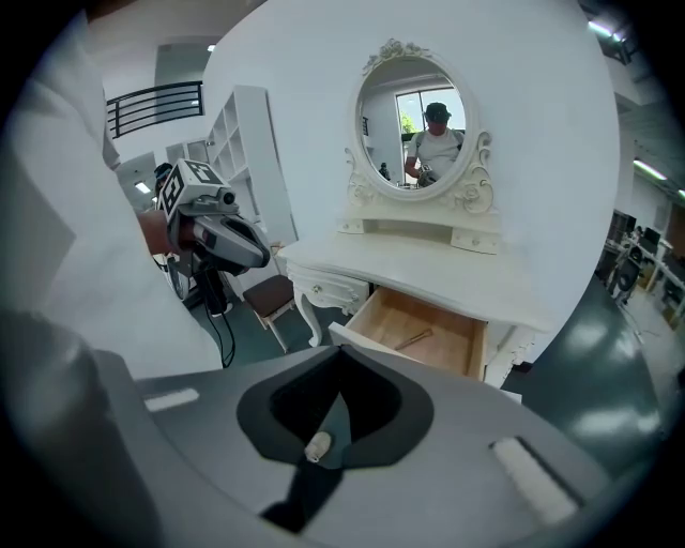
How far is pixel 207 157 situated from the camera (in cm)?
128.2

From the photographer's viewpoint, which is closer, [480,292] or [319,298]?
[480,292]

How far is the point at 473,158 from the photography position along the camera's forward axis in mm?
428

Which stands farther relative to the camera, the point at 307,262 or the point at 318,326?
the point at 318,326

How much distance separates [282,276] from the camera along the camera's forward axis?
1.300m

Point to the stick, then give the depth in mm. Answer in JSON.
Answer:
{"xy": [412, 339], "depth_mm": 418}

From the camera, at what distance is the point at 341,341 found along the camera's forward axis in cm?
37.1

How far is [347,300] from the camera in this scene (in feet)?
1.907

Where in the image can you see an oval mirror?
(416, 130)

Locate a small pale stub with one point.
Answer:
[318, 446]

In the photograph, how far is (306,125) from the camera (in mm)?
821

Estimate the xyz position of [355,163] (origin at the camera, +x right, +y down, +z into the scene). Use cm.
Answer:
(7.2, -54.9, 73.1)

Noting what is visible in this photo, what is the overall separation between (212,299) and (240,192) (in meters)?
1.218

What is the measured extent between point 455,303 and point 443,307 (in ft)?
0.109

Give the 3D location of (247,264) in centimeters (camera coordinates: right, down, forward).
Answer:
(-11.0, -0.7, 17.3)

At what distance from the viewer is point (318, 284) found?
639mm

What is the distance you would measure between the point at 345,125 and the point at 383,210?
0.513m

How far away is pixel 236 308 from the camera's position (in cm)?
166.7

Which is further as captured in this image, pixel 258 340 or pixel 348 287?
pixel 258 340

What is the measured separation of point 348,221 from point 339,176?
0.313 m
